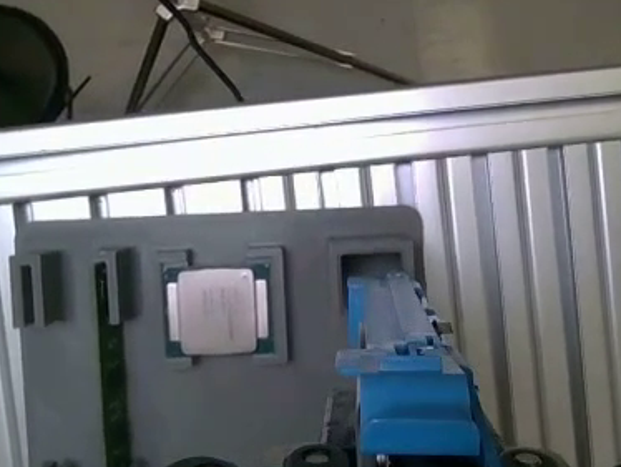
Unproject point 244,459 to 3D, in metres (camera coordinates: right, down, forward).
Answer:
(-0.032, 0.113, 0.334)

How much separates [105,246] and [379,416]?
23.9 cm

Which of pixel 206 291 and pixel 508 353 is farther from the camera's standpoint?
pixel 508 353

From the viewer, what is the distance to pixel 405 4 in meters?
1.116

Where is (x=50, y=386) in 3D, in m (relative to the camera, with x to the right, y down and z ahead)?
(-0.129, 0.076, 0.335)

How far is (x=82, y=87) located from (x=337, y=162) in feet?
2.994

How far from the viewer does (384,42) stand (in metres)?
1.117

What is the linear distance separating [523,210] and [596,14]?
944 mm

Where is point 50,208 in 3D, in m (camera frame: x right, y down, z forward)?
(-0.133, -0.013, 0.344)

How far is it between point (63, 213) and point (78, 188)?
1.6cm

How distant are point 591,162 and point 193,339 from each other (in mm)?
224

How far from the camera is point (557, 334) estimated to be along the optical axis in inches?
13.41

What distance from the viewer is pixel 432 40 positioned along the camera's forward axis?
1.117 meters

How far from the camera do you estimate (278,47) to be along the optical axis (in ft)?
3.596

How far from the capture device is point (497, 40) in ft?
3.665

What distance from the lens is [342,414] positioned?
0.137 metres

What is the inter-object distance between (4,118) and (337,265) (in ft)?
3.129

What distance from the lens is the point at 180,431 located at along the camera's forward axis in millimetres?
334

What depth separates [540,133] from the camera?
0.339 meters
